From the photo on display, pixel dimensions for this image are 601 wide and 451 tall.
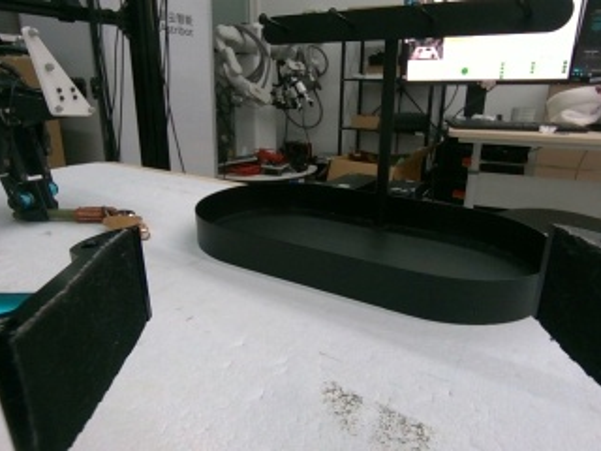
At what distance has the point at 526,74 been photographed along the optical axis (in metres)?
1.504

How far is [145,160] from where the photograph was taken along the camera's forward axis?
1472 mm

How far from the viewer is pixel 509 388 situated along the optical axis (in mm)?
193

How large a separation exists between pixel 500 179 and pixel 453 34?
1579 mm

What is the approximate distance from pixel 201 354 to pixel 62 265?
0.562ft

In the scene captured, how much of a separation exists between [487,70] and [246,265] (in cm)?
157.5

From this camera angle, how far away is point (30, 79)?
1.651m

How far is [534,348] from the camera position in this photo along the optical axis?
0.222m

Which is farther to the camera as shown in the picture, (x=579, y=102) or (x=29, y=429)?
(x=579, y=102)

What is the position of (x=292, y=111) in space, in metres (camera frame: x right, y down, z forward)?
(-0.073, -0.977, 3.505)

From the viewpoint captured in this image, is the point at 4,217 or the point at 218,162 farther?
the point at 218,162

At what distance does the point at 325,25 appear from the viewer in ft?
1.155

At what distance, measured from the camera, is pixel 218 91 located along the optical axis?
2959mm

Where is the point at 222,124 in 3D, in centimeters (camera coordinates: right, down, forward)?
(-59.1, -76.3, 308.8)

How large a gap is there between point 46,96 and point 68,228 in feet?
0.405

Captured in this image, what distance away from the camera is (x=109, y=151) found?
55.77 inches

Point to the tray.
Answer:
(369, 254)

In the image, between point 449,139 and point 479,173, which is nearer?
point 479,173
